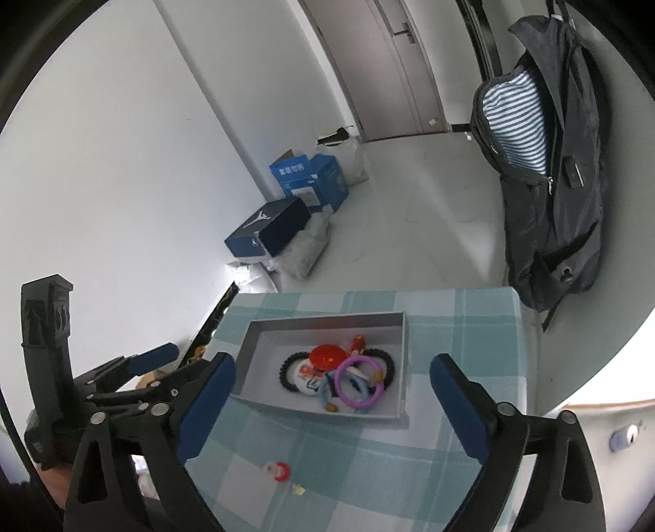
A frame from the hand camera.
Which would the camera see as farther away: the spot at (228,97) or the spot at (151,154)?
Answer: The spot at (228,97) is more distant.
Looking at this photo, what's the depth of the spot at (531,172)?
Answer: Estimated at 21.5 cm.
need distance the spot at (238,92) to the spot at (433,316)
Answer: ~150.9 cm
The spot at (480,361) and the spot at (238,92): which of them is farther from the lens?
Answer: The spot at (238,92), it's more distant.
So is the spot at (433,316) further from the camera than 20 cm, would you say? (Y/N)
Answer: Y
